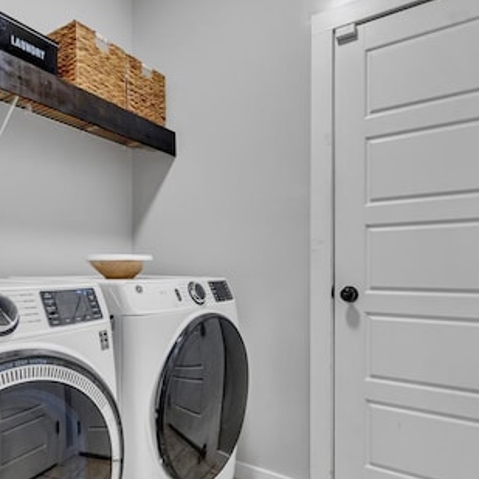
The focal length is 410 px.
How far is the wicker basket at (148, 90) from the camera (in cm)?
199.4
